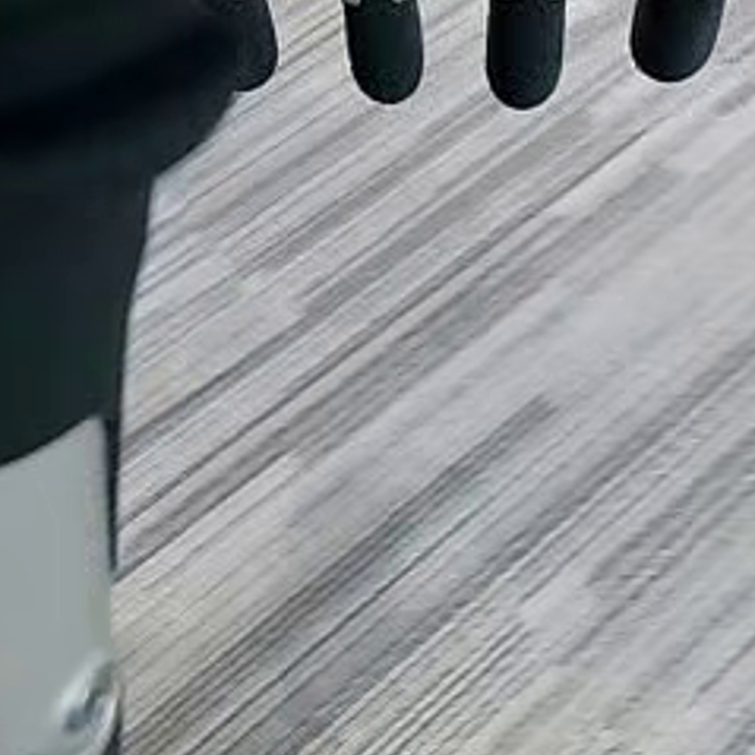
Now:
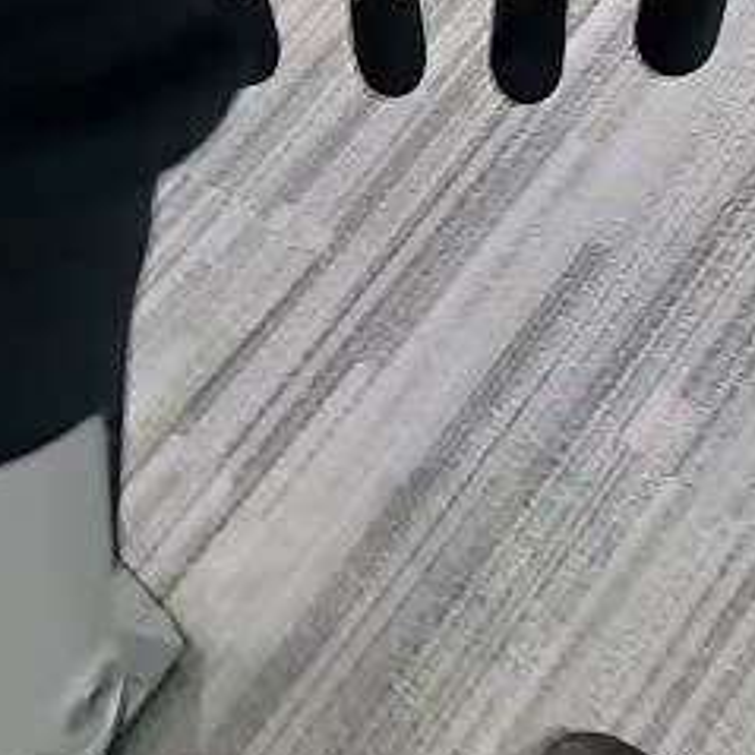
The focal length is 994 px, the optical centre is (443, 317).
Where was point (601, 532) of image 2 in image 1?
[473, 705]
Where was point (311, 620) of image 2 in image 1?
[161, 717]
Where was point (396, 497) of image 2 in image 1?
[281, 609]
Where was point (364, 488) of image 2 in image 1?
[253, 591]
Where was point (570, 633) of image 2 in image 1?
out of view
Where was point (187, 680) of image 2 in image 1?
hidden
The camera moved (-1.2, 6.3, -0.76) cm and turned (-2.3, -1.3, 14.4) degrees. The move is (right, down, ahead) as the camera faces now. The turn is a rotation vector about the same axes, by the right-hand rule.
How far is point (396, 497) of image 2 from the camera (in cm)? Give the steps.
Same point in image 1: (281, 609)
Lens distortion: small
Without the rotation = (281, 609) rotated by (2.3, 1.3, -14.4) degrees = (377, 594)
Shift in y = 594 - 497 = 97 px
Pixels from centre = 594 - 317 = 277 px
Depth = (focal length * move down - pixels from centre * move ahead) / shift = (994 * 6.3 - 277 * (-0.76)) / 97 = (6262.2 - (-210.52)) / 97 = 6472.72 / 97 = 66.7 cm
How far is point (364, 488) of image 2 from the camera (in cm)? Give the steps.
Same point in image 1: (253, 591)
Lens distortion: small
Without the rotation = (253, 591) rotated by (2.3, 1.3, -14.4) degrees = (346, 583)
Shift in y = 583 - 488 = 95 px
Pixels from centre = 583 - 317 = 266 px
Depth = (focal length * move down - pixels from centre * move ahead) / shift = (994 * 6.3 - 266 * (-0.76)) / 95 = (6262.2 - (-202.16)) / 95 = 6464.36 / 95 = 68.0 cm
